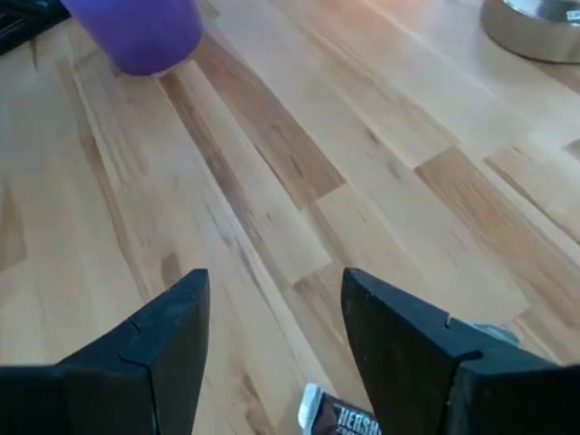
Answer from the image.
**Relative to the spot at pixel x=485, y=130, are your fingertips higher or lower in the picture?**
lower

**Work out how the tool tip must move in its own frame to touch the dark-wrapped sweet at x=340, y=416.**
4.3 centimetres right; 12.8 centimetres down; 7.2 centimetres forward

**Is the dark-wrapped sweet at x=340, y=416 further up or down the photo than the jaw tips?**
down

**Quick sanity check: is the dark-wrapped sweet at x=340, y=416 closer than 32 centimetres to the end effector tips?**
yes

